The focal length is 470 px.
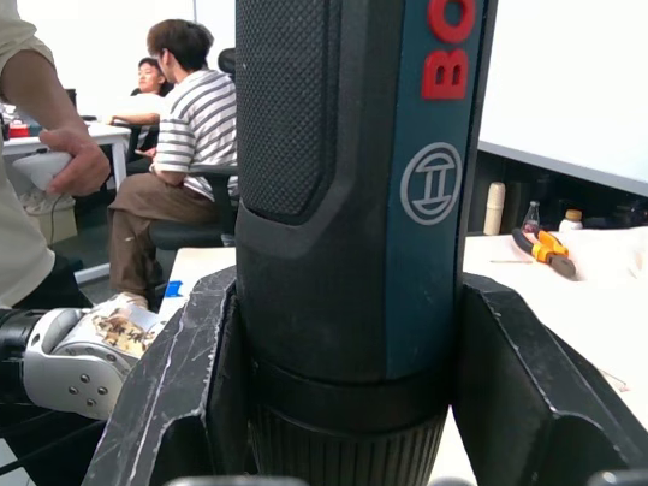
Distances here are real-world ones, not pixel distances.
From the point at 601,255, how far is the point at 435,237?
712 mm

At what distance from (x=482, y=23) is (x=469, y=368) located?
0.172 feet

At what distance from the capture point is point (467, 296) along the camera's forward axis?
0.261 feet

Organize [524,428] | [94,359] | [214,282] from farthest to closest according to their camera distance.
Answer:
[94,359] → [214,282] → [524,428]

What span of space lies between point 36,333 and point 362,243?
0.26 m

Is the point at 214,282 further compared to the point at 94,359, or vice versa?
the point at 94,359

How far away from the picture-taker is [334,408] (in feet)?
0.24

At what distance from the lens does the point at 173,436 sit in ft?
0.19

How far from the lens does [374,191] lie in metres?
0.06

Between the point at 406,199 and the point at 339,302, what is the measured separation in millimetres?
17

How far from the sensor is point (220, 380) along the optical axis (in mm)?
62

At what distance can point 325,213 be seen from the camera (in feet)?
0.21

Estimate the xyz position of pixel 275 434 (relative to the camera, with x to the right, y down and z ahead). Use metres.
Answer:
(-0.008, 0.033, 0.082)

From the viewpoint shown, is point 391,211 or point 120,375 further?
point 120,375

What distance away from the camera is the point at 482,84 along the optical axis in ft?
0.22

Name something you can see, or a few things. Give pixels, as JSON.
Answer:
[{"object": "bright white wall", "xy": [105, 3]}]

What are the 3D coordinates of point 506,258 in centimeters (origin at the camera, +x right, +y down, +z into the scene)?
(25.2, 2.1, 65.9)

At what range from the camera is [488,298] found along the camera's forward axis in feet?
0.25
